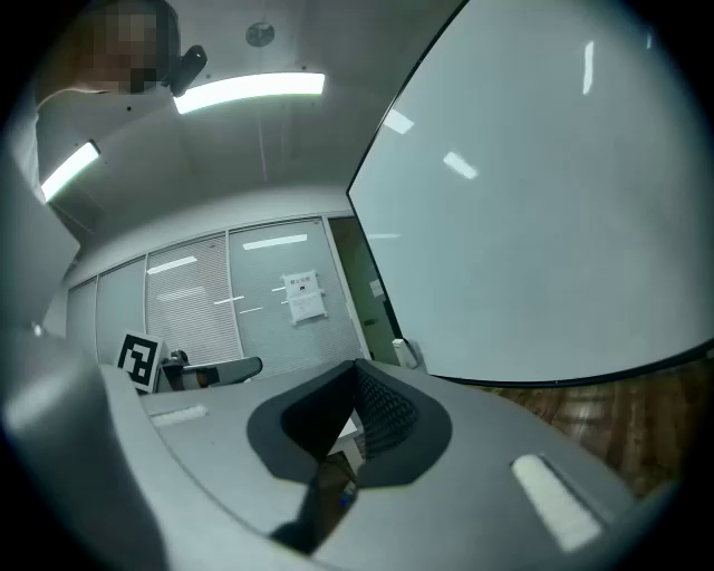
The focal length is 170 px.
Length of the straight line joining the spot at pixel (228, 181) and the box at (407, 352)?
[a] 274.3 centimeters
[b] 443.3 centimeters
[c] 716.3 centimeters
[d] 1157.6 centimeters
a
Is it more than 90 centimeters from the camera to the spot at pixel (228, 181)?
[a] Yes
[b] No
a
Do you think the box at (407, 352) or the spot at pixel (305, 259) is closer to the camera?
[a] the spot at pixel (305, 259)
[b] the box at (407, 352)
b
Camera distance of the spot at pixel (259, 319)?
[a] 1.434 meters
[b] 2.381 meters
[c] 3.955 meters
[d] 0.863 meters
a
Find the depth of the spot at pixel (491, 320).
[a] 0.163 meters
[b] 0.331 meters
b
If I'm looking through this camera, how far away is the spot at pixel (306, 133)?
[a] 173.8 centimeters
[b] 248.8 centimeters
a
